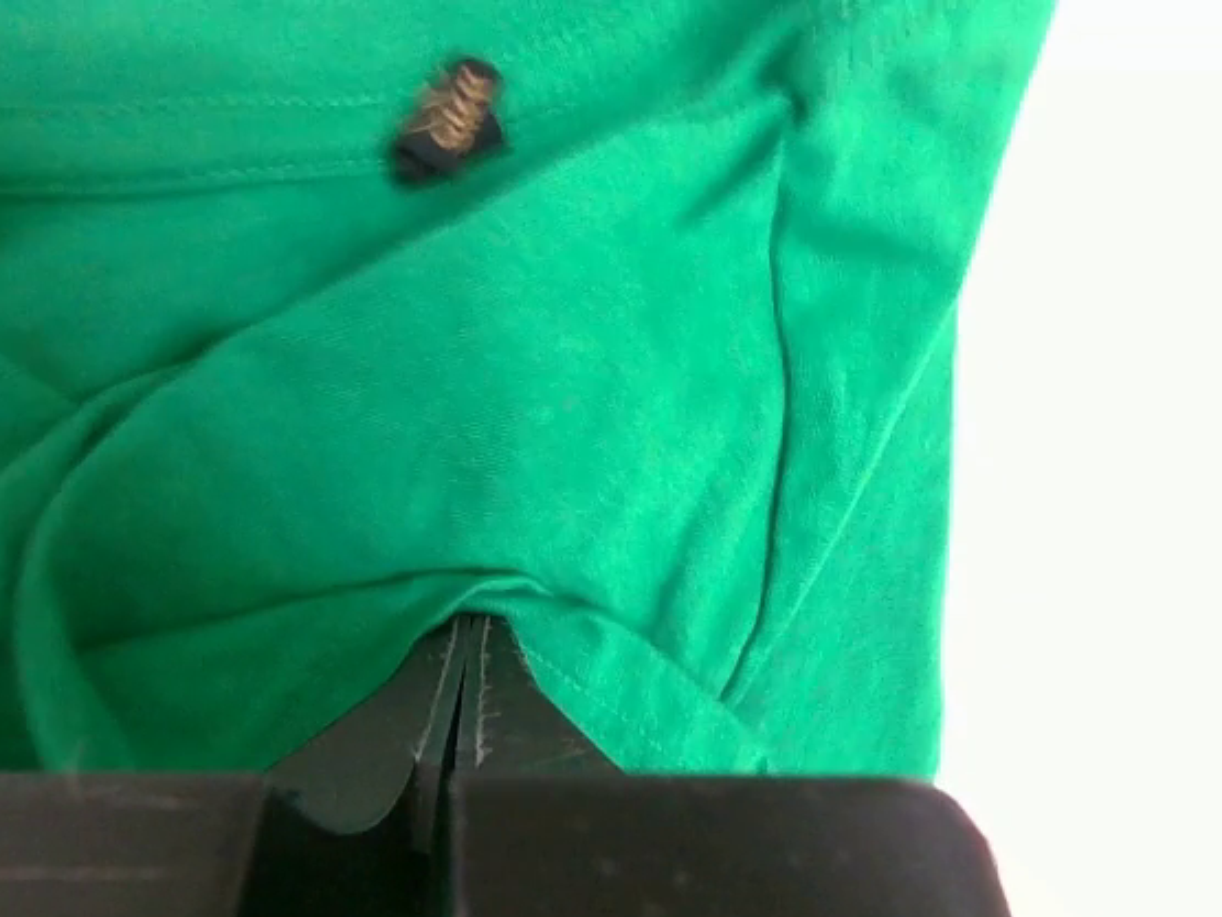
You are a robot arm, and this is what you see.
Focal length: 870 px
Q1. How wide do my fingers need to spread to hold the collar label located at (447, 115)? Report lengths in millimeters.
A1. It measures about 12 millimeters.

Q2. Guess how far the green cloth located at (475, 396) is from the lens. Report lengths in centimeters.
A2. I'd estimate 13.5 centimeters.

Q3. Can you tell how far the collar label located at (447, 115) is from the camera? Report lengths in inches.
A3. It's about 5.0 inches away.

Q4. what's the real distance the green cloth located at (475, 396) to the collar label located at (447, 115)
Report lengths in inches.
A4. 1.6 inches

